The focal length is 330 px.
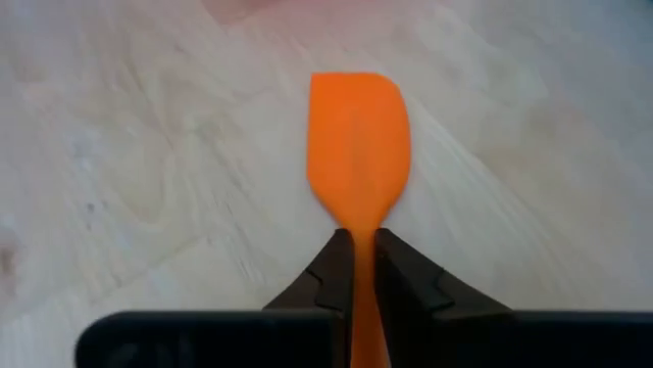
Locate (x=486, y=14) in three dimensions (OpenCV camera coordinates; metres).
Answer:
(0.071, -0.076, 0.146)

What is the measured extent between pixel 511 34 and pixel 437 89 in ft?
0.151

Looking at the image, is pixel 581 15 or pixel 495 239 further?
pixel 581 15

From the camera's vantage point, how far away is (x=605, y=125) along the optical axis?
0.402 feet

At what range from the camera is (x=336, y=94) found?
0.418 ft

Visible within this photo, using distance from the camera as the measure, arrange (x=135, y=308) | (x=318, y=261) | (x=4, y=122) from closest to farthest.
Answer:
(x=318, y=261)
(x=135, y=308)
(x=4, y=122)

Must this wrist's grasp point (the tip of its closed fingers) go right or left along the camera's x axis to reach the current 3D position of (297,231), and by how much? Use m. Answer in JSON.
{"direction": "left", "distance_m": 0.021}

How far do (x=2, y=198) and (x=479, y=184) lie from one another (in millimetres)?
168

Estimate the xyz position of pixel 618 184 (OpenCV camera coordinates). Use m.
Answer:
(0.100, 0.000, 0.113)

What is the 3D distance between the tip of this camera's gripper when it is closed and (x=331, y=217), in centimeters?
1.3

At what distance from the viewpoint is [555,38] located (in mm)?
140

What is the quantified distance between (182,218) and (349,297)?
7.3 centimetres

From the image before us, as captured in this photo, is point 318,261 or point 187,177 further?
point 187,177

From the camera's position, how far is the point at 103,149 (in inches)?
4.86

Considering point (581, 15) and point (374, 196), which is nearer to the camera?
point (374, 196)

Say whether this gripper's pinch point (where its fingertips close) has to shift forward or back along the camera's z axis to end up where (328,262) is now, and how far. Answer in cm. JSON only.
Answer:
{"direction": "back", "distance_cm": 3.0}

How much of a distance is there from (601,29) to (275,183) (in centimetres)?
15.3

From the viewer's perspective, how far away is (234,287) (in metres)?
0.103

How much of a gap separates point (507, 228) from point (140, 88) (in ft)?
0.488

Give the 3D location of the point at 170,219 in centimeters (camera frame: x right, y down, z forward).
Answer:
(-5.3, 1.1, 11.2)

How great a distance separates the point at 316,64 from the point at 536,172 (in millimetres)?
93

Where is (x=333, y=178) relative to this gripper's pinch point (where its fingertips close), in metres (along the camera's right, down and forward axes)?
(-0.009, -0.021, 0.005)

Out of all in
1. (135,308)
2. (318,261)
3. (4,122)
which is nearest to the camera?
(318,261)

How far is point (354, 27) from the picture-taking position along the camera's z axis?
145 mm

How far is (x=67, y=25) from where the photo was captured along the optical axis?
0.150 metres

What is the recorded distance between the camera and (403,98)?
12.9 centimetres

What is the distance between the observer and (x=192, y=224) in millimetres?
111
